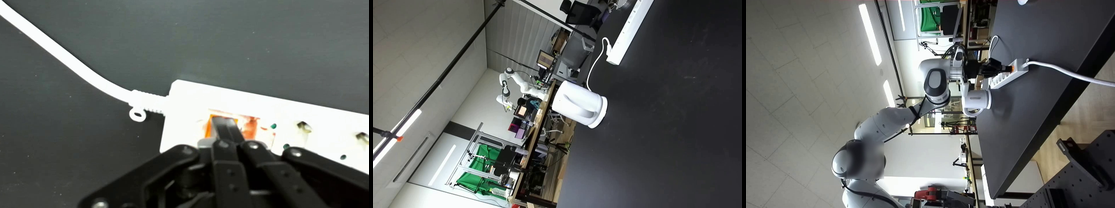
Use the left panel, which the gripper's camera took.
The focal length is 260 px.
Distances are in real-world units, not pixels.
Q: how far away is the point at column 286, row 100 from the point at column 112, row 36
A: About 146 mm, straight-line.
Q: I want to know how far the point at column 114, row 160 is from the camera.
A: Roughly 230 mm.
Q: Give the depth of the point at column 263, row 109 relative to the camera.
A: The camera is 193 mm from the point at column 263, row 109.
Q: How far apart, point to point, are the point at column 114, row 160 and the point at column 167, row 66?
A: Best guess: 97 mm.
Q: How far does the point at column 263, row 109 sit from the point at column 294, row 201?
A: Best guess: 116 mm.
